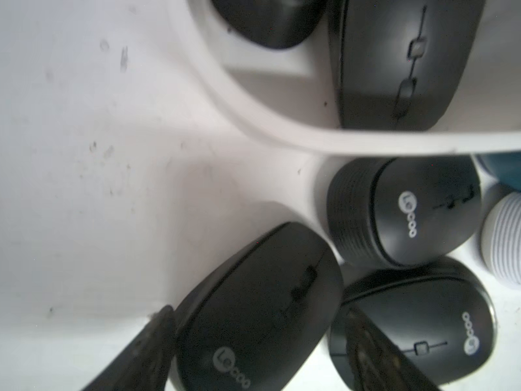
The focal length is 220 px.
how far to strafe and how far to raise or lower to aim at the black mouse @ (253, 322)
Give it in centimetres. Reply in plain English.
0.3cm to the left and 0.0cm down, roughly.
